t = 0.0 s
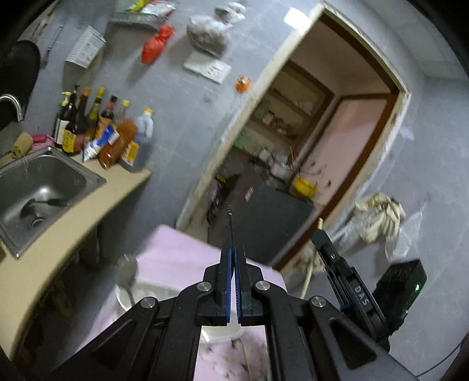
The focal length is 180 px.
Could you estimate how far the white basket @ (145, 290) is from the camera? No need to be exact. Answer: 21 cm.
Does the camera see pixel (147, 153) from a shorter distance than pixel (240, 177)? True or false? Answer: True.
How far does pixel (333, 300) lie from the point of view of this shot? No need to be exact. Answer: 75 cm.
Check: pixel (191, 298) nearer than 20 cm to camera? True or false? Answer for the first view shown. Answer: True.
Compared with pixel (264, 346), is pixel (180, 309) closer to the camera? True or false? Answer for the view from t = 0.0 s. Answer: True.
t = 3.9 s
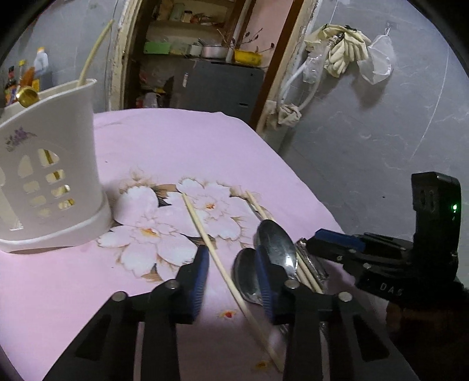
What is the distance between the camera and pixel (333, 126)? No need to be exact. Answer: 62 cm.
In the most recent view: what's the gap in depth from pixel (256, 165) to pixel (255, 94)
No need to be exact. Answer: 78 cm.
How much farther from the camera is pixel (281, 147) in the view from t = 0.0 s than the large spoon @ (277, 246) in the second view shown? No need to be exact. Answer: 188 cm.
